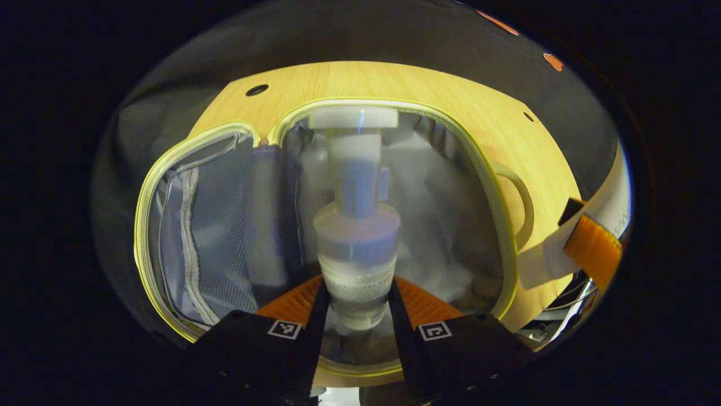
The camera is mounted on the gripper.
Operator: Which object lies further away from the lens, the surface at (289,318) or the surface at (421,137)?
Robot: surface at (421,137)
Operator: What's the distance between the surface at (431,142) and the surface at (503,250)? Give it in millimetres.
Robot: 186
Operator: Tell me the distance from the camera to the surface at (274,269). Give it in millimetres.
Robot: 126
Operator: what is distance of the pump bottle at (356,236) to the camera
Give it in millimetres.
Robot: 82
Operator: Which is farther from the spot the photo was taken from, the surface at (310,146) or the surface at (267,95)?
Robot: surface at (267,95)
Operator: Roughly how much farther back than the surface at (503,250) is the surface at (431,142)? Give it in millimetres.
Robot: 84
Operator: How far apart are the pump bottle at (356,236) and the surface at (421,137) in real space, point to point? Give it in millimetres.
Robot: 216
